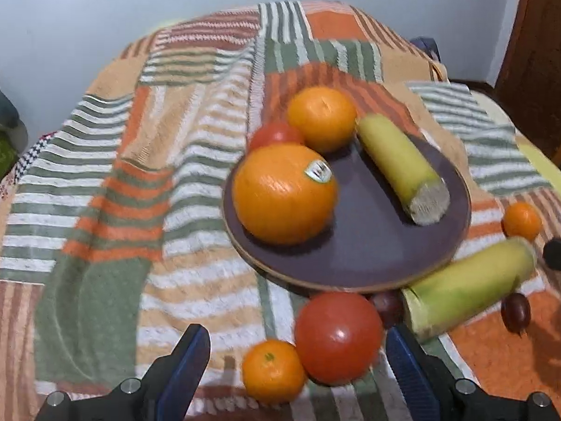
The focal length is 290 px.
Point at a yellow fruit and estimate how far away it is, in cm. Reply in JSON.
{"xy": [284, 195], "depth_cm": 15.6}
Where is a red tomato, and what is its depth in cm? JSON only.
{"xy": [338, 330], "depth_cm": 12.4}
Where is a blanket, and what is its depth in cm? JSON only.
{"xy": [107, 249], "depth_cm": 19.7}
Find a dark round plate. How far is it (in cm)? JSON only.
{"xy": [372, 248], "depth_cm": 18.9}
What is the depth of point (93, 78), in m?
0.857
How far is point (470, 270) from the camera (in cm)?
15.1
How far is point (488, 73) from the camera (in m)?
1.498
